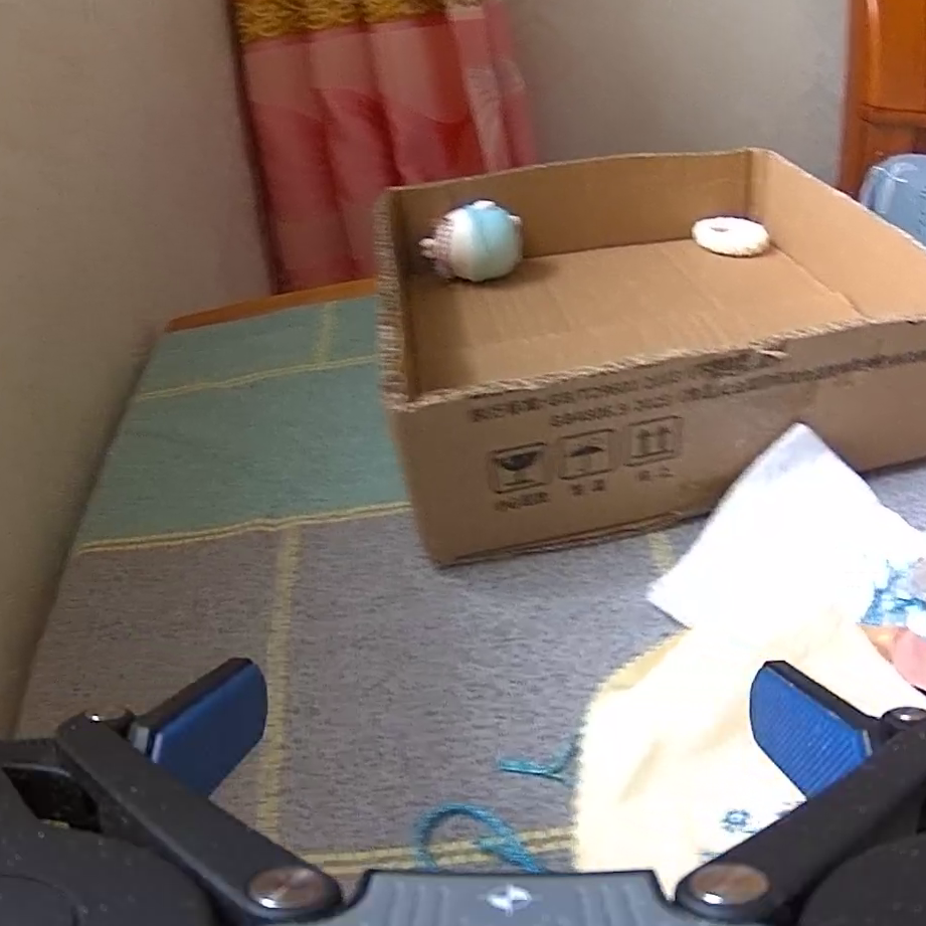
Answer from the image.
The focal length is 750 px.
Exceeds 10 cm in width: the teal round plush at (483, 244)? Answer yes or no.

No.

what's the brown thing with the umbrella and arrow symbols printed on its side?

It's a cardboard box.

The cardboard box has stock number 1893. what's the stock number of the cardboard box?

The cardboard box's stock number is 1893.

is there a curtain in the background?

Yes, a curtain hangs behind the bed-like surface.

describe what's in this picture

A gripper with two blue-padded jaws faces an open cardboard box holding a round blue and white item and a pale ring, with light-coloured fabric items lying in front of it on a grey and green checked cloth.

